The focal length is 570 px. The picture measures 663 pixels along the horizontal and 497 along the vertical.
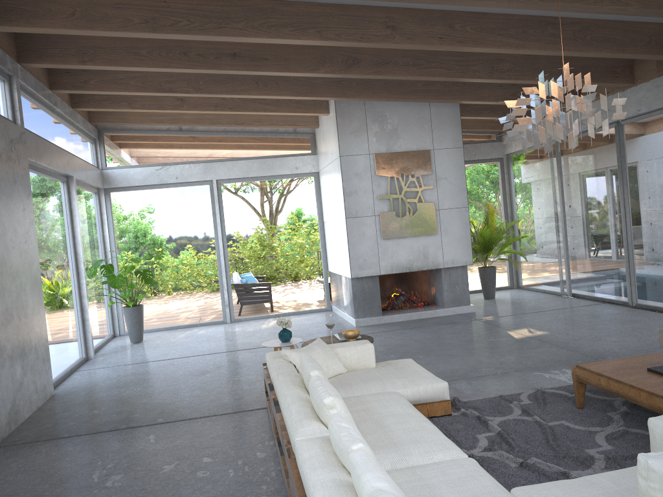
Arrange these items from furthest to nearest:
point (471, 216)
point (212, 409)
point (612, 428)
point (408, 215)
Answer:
point (471, 216) → point (408, 215) → point (212, 409) → point (612, 428)

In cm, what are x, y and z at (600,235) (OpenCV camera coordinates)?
(427, -20, 912)

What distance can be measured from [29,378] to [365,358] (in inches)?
135

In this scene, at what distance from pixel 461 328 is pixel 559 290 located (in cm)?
316

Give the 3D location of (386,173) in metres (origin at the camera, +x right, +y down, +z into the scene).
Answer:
(0.87, -1.18, 9.02)

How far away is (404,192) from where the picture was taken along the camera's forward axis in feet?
29.8

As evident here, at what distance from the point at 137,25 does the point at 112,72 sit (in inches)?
96.4

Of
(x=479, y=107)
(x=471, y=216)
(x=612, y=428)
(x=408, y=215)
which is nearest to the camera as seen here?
(x=612, y=428)

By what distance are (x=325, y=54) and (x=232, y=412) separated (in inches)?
172

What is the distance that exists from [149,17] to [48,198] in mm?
3120

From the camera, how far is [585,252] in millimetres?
9537

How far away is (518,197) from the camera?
11.4 m

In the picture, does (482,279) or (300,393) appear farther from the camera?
(482,279)

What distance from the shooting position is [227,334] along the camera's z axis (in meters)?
9.48

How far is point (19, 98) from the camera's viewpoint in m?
6.36

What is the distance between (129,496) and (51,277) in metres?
4.41

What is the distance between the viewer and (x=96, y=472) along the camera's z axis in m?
4.09

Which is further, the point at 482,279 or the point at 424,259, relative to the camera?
the point at 482,279

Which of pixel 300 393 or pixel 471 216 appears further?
pixel 471 216

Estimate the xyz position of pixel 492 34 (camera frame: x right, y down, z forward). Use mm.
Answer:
(1736, -2309, 6196)

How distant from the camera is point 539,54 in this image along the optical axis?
6.42m

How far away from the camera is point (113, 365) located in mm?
7770

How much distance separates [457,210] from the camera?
30.5 feet
